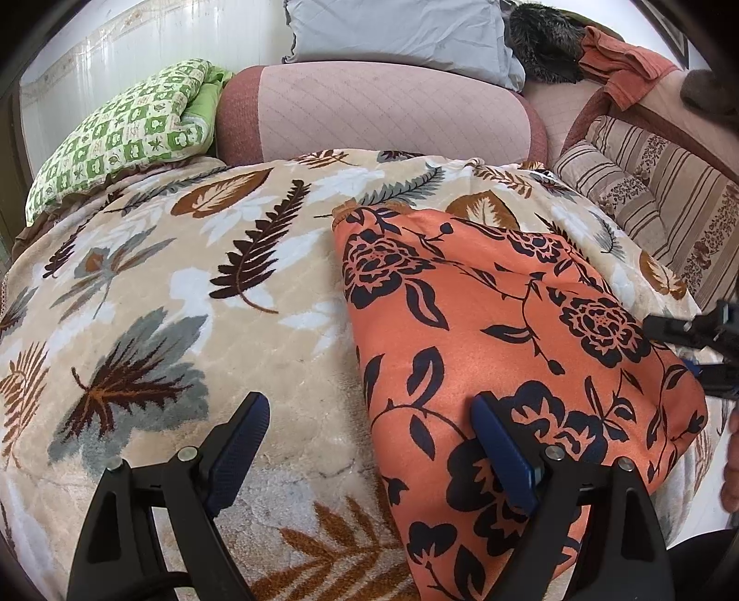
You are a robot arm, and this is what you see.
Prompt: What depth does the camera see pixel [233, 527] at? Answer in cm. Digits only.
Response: 10.1

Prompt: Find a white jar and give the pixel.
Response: White jar not found.

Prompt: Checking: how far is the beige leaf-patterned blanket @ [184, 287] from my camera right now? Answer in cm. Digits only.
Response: 21.4

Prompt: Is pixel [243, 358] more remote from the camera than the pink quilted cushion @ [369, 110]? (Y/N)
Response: N.

